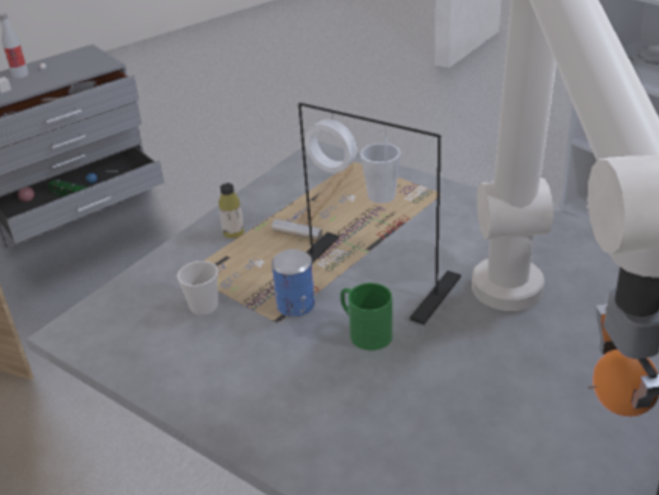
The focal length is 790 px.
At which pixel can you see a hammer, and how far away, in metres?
(317, 205), 1.758 metres

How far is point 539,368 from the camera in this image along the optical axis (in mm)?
1351

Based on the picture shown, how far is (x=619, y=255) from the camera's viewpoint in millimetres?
858

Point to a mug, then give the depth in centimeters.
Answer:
(368,322), 137.1 centimeters

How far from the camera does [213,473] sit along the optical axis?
2.052m

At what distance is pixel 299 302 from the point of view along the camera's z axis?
146.8 centimetres

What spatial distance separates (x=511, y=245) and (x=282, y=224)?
51.7 cm

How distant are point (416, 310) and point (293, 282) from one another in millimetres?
236

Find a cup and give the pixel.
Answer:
[204, 293]

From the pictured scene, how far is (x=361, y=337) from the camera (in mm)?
1397

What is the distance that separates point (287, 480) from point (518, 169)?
0.620 m

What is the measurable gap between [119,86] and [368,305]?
68.32 inches

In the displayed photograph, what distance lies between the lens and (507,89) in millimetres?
1239

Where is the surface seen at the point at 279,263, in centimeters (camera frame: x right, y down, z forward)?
(-9.2, 2.9, 144.8)

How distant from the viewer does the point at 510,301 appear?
4.770ft

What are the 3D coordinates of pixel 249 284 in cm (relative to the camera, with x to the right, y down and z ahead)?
(-16.0, 7.4, 158.0)

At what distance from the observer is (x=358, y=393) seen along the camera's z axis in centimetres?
133.0
